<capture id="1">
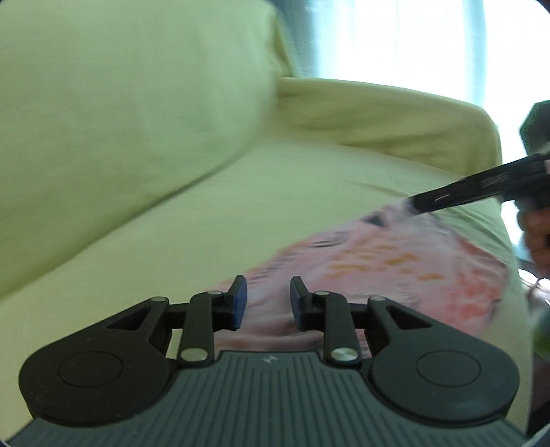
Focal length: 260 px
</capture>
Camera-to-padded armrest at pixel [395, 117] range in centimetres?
46.7cm.

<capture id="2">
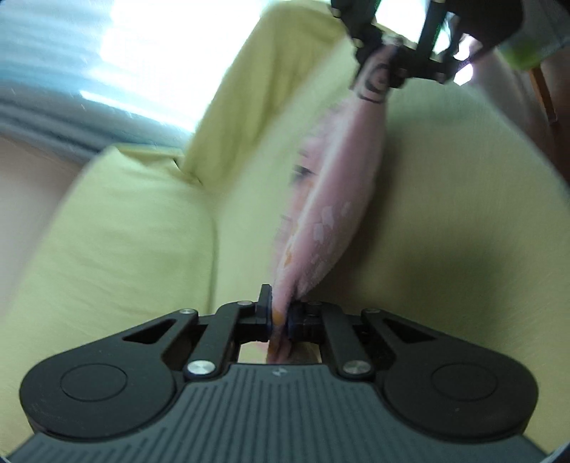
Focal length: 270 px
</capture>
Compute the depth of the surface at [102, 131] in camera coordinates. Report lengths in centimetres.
87.2cm.

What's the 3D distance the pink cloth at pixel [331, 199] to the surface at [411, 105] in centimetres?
18.3cm.

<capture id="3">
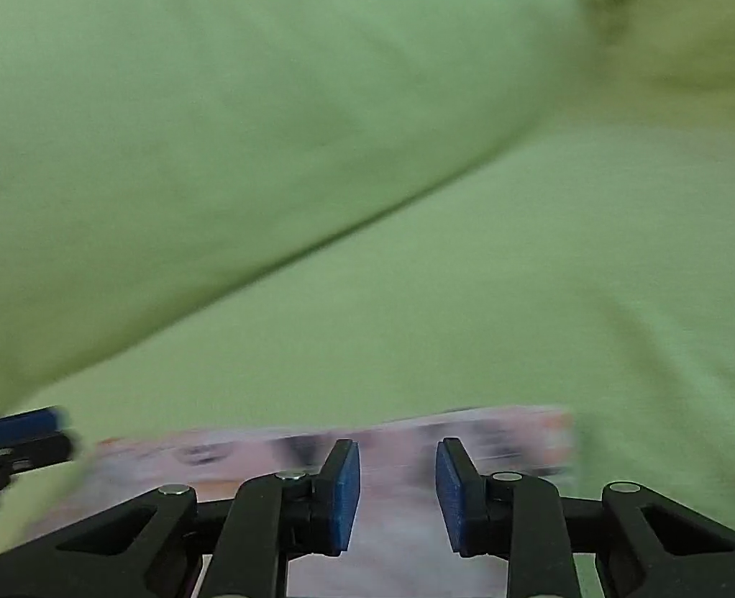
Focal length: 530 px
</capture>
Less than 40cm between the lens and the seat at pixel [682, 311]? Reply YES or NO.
YES.

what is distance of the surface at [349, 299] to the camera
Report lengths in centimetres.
36.0cm.

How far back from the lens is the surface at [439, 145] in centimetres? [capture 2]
18.1cm.

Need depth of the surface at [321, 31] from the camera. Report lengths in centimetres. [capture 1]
58.1cm.

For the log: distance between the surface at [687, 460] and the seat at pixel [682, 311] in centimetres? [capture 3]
8.4cm.

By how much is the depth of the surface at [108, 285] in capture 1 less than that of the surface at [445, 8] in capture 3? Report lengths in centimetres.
21.7cm.

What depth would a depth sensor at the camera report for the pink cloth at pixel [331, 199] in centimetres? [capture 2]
12.3cm.

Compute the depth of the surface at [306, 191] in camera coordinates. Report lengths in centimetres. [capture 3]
46.3cm.

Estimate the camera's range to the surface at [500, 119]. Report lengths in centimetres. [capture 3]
48.2cm.

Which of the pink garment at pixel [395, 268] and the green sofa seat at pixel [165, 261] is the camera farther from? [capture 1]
The green sofa seat.

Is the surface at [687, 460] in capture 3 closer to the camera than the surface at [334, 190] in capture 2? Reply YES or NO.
NO.

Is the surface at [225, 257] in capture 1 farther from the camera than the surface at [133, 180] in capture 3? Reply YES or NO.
NO.

